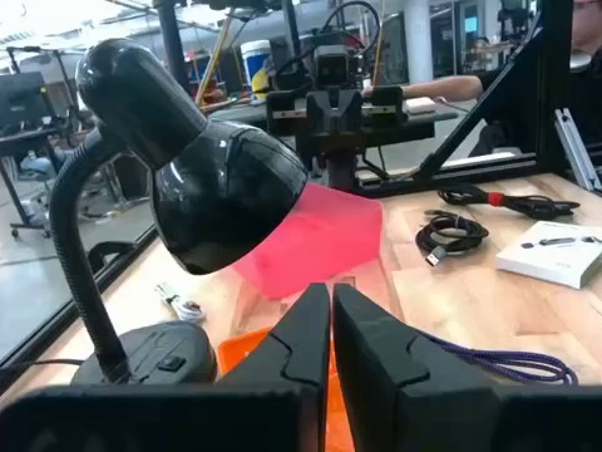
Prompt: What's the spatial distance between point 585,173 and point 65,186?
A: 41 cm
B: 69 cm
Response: B

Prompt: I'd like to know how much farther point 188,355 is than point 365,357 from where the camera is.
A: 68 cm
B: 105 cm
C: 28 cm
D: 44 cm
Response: C

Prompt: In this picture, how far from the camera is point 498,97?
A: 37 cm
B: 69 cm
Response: B

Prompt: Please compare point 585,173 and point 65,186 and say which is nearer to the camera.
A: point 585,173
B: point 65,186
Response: B

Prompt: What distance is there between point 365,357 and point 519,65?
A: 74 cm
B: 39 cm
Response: A

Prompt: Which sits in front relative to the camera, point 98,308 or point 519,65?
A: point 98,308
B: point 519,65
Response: A

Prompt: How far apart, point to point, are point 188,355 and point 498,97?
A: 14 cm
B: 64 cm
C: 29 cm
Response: B

